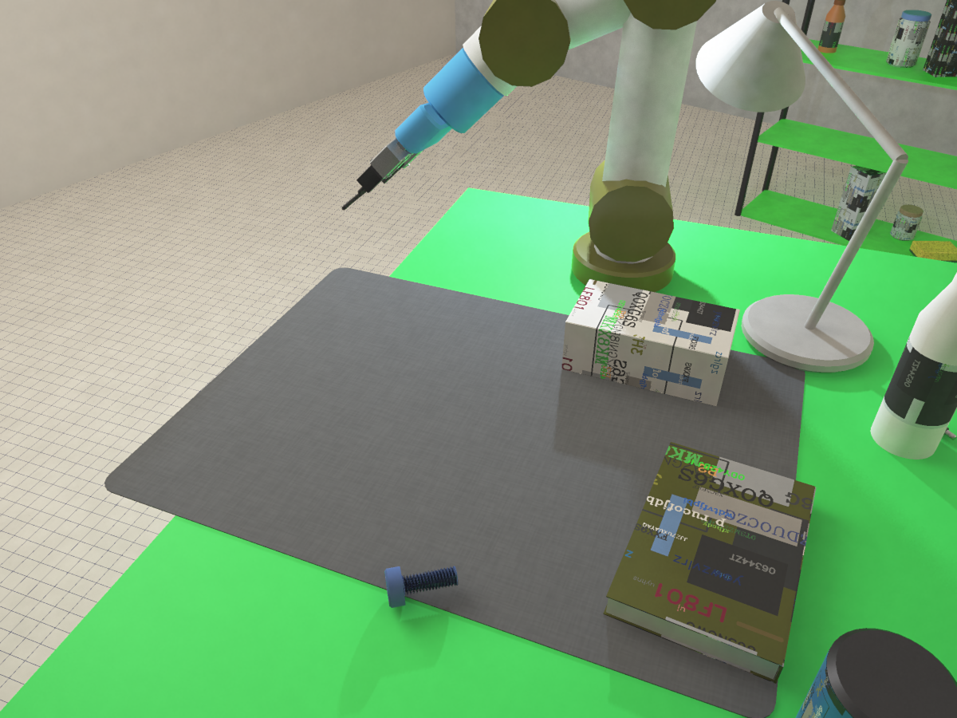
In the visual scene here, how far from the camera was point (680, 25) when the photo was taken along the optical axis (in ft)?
2.56

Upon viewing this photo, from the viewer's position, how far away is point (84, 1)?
2.55 meters

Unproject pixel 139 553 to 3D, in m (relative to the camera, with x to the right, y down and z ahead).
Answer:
(-0.640, 0.366, 1.419)

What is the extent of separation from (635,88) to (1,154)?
8.137ft

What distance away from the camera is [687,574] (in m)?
0.60

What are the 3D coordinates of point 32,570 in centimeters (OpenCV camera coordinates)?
(-82.2, 39.0, 138.7)

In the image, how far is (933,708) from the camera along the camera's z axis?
42.2cm

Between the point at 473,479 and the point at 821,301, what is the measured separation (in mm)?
448

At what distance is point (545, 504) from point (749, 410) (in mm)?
259

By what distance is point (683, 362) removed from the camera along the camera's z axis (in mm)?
780

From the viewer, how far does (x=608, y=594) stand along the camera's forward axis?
0.58 metres

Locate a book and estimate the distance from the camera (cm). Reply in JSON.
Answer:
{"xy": [716, 560], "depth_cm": 60.9}

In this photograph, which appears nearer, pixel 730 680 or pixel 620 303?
pixel 730 680

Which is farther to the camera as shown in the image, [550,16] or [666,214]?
[666,214]

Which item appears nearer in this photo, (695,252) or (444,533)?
(444,533)

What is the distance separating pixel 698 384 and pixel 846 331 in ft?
0.73

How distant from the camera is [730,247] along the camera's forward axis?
107.6 cm

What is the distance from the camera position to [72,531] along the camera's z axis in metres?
1.46
